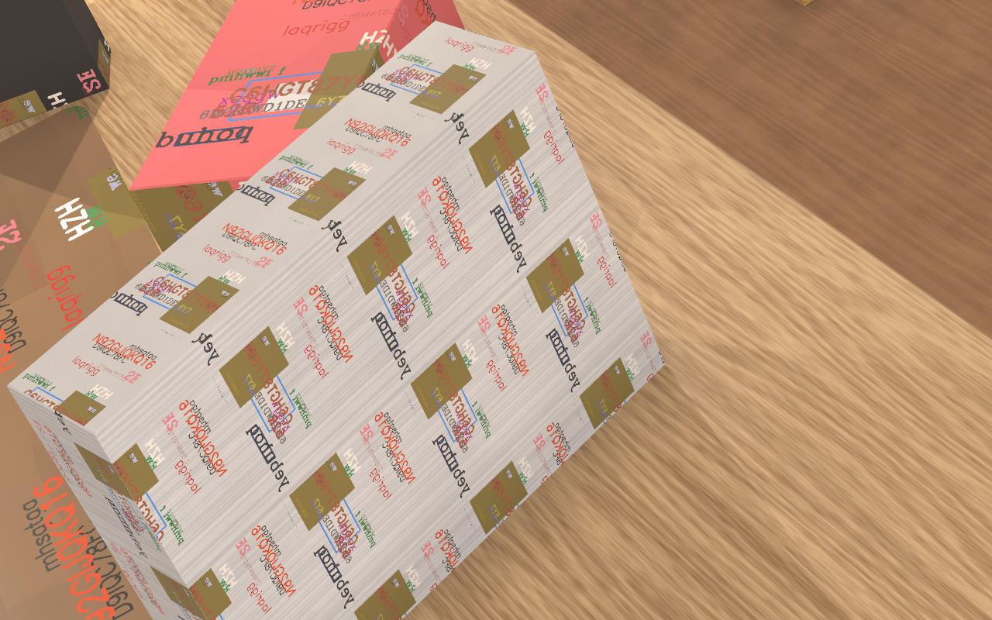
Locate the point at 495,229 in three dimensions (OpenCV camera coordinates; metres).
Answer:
(0.000, -0.030, 1.013)

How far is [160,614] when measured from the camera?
1017mm

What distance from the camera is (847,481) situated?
101.1 centimetres

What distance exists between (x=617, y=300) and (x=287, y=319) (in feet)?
0.546

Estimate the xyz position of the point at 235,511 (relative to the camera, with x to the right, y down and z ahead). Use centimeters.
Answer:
(-9.4, 7.3, 96.6)

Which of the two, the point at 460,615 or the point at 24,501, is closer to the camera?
the point at 460,615

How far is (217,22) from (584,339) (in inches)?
17.97

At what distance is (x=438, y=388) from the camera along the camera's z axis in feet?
3.335

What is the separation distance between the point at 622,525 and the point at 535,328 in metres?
0.084

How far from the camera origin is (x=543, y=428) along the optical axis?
106.1 centimetres

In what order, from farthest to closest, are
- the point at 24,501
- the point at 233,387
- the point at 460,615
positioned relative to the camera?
the point at 24,501 → the point at 460,615 → the point at 233,387

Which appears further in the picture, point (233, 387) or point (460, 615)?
point (460, 615)

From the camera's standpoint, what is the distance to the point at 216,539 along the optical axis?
3.163 feet

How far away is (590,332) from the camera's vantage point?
106.4 cm

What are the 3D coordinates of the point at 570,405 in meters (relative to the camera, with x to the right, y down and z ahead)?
(0.030, 0.038, 1.067)

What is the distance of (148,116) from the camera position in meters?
1.394

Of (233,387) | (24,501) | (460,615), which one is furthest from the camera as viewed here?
(24,501)

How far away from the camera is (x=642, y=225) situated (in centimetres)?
117.6

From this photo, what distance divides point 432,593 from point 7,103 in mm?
503

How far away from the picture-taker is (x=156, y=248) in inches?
51.06

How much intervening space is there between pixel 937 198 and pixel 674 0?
525mm

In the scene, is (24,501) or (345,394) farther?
(24,501)

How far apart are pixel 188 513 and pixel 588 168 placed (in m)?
0.339
